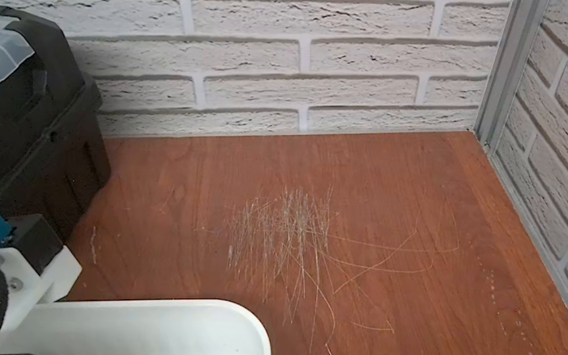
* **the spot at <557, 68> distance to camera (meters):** 0.513
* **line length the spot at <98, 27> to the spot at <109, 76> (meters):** 0.056
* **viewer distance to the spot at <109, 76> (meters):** 0.626
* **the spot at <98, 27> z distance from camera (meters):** 0.593
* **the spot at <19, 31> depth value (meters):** 0.446
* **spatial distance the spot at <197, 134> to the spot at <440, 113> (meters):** 0.359
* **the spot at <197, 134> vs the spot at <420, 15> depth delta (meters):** 0.090
